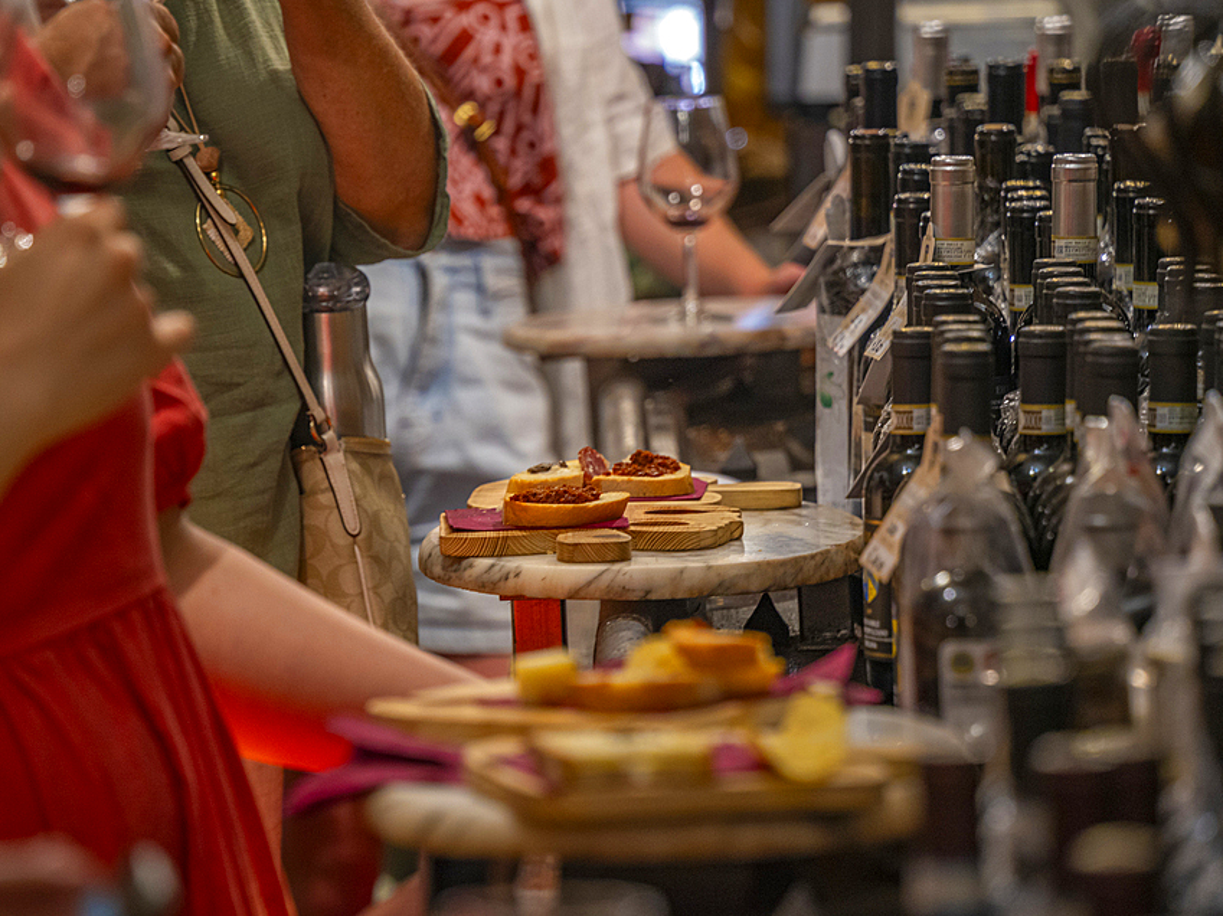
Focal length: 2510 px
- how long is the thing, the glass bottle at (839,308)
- 0.31m
